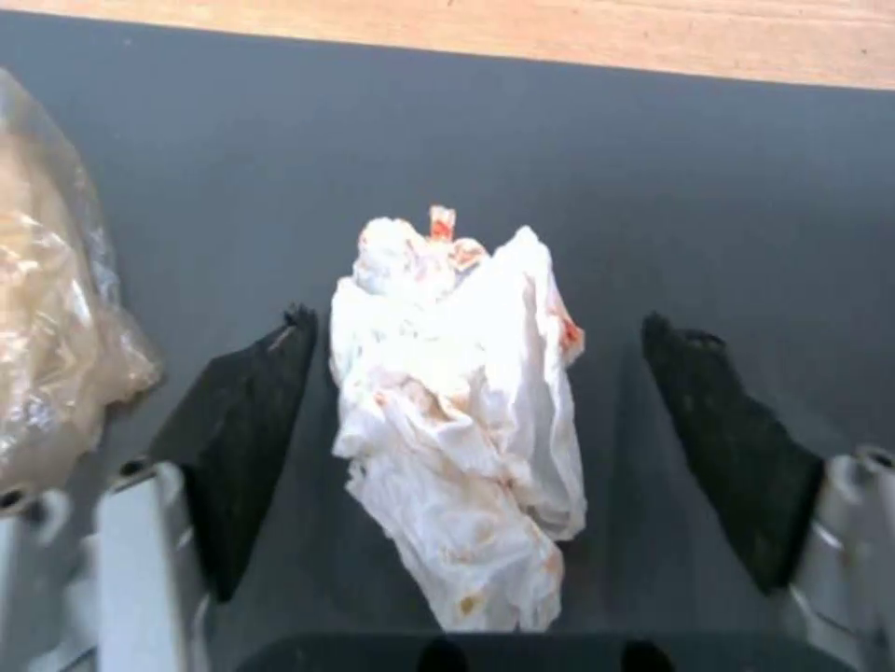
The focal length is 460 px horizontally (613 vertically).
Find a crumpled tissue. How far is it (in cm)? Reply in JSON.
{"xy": [461, 412], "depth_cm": 9.2}
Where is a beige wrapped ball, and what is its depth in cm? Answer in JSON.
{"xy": [57, 316], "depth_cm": 8.0}
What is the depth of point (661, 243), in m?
0.144
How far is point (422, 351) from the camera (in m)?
0.094
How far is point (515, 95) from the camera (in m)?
0.165
